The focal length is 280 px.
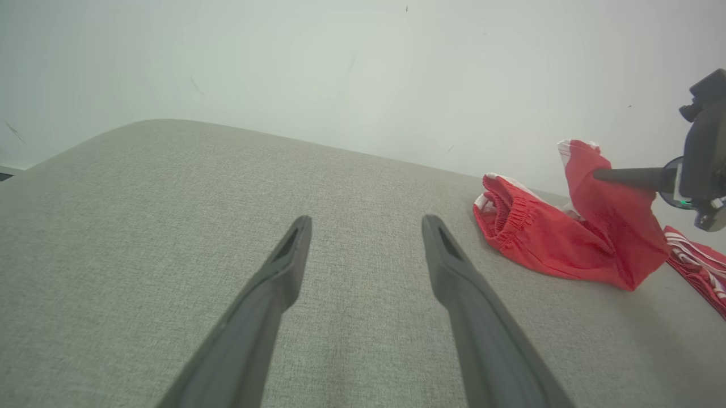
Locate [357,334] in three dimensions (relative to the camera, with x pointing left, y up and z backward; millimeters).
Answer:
(5, -89, -203)

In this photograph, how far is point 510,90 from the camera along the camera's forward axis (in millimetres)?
594

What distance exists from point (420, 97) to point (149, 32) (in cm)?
56.6

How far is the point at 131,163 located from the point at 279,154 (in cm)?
17.5

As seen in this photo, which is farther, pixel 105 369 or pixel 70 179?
pixel 70 179

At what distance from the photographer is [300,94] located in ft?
1.941

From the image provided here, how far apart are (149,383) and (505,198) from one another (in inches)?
13.41

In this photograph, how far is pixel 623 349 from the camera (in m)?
0.242

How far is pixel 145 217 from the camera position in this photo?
24.3 cm

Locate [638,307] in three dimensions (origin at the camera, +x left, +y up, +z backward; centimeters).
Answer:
(-30.5, -10.4, -28.8)

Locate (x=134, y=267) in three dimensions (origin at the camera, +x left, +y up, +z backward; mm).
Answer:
(176, -41, -203)

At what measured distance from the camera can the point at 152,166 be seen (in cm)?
31.0

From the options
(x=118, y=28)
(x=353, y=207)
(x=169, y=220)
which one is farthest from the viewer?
(x=118, y=28)

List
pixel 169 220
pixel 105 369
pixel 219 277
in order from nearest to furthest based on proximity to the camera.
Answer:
pixel 105 369
pixel 219 277
pixel 169 220

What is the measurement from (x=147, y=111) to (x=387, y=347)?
72.6 centimetres

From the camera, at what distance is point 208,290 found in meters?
0.202

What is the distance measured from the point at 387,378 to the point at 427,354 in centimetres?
3.7

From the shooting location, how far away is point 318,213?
29.4 cm

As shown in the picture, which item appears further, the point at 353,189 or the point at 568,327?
the point at 353,189

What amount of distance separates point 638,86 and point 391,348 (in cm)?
81.7

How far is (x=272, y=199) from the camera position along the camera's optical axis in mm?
298

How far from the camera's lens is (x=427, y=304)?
233mm
